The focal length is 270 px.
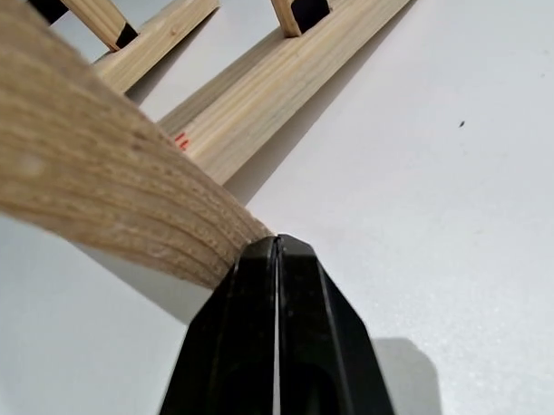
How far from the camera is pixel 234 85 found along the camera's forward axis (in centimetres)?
12.9

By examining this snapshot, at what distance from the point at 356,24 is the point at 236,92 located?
0.075 m

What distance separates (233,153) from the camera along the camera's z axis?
0.116 meters

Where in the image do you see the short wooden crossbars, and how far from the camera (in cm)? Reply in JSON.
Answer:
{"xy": [286, 70], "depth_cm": 12.6}

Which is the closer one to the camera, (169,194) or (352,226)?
(169,194)

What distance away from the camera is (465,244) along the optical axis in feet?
0.303

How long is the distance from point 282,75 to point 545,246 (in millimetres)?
115

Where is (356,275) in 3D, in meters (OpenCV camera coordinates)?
(0.029, 0.024, 0.098)

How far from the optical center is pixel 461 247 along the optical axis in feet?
0.303

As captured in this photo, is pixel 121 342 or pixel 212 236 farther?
pixel 121 342

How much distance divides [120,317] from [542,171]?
177 mm

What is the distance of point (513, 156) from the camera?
104 mm

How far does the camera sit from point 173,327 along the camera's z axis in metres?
0.108

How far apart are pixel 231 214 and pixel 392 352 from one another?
0.065 metres

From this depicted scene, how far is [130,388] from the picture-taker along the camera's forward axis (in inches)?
3.90

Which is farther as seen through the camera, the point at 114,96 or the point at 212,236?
the point at 212,236

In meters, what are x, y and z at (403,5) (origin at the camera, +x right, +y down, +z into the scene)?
(0.074, -0.117, 0.167)

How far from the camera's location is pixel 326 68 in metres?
0.139
